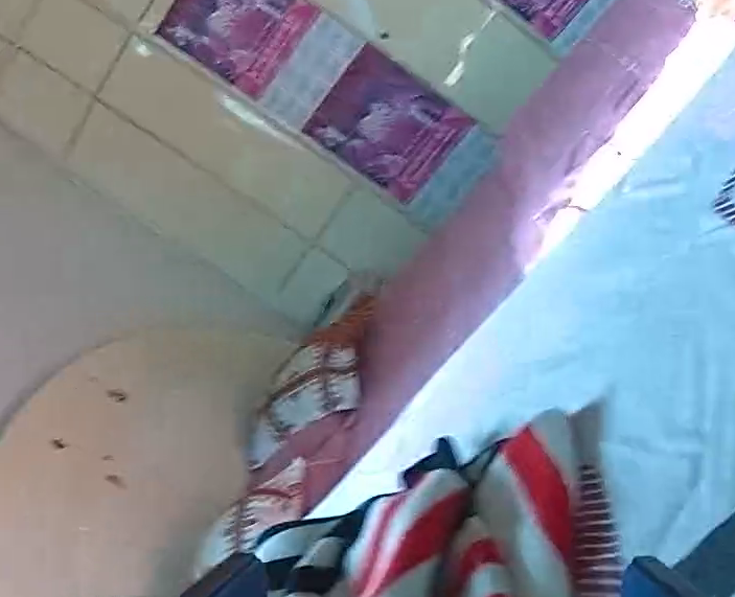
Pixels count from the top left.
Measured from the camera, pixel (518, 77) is 249.0 centimeters away.
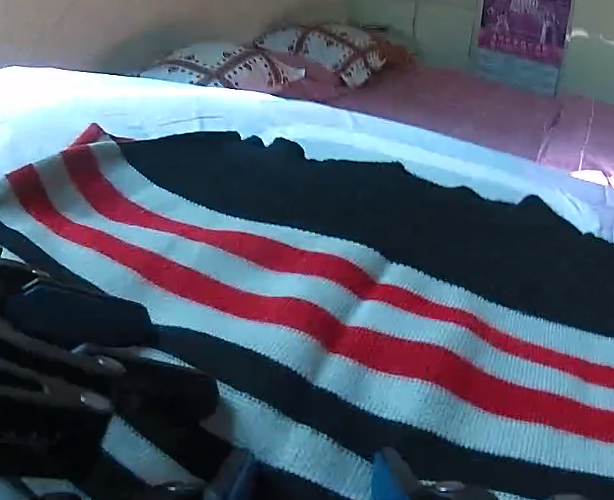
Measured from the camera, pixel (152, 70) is 117.0 centimeters away.
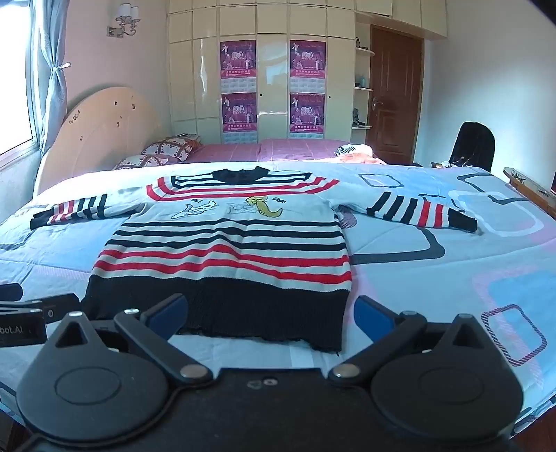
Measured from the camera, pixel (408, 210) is 52.7 centimeters away.
